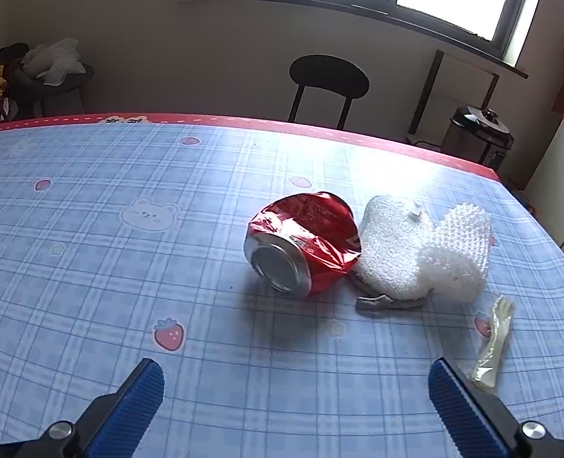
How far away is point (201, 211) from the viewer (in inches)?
13.98

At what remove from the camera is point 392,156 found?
20.23 inches

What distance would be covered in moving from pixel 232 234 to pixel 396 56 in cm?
122.7

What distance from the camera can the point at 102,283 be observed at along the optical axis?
0.267 m

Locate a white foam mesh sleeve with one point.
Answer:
(426, 254)

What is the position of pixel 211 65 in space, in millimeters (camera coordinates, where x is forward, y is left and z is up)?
(1150, 273, 636)

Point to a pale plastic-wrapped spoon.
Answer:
(493, 348)

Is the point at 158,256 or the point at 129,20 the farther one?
the point at 129,20

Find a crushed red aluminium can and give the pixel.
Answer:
(304,251)

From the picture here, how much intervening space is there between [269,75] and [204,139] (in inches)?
34.28

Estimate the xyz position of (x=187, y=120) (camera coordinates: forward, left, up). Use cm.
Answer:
(52.7, 16.0, 18.7)

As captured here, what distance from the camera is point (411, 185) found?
1.496 ft

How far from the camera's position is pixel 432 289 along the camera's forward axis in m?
0.285

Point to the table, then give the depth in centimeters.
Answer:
(29, 249), 28.3 centimeters

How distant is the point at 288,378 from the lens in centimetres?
22.6

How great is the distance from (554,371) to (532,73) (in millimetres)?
1650

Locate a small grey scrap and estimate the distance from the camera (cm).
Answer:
[386, 303], 27.9 cm

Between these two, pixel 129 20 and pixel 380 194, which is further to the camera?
pixel 129 20

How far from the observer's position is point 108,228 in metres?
0.319

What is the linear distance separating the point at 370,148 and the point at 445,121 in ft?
3.755

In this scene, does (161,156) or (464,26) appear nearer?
(161,156)

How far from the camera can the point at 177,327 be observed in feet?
0.809
